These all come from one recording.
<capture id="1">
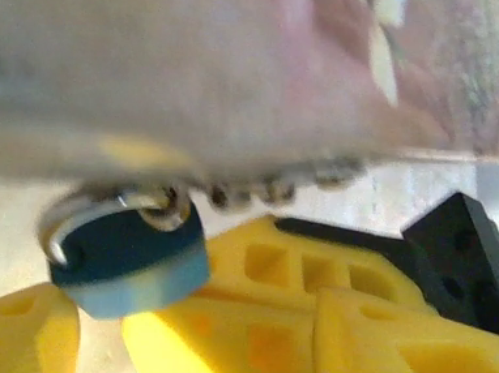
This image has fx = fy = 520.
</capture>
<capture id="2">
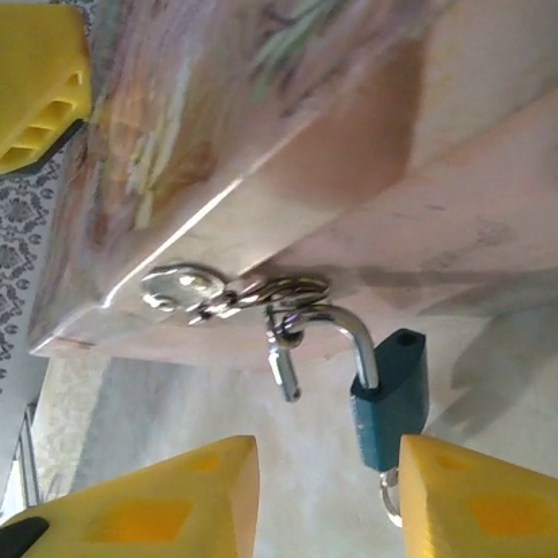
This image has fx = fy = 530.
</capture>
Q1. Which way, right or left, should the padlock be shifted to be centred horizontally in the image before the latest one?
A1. Right

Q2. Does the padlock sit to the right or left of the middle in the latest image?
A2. Right

